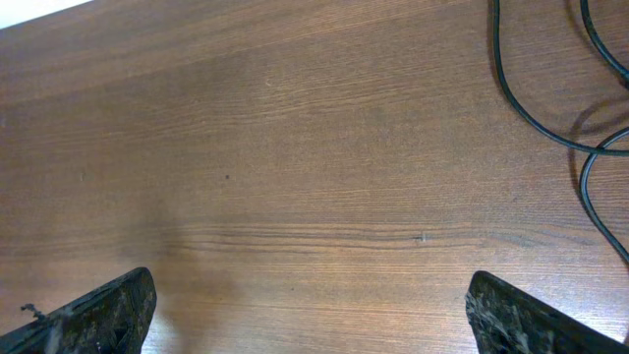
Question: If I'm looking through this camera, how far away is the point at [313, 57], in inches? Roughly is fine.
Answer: 16

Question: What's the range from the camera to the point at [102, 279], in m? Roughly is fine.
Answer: 0.48

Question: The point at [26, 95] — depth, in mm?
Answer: 559

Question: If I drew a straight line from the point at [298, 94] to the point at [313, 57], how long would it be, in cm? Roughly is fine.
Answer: 5

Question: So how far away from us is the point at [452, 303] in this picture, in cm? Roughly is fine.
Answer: 34

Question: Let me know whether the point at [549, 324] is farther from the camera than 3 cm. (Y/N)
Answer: Y

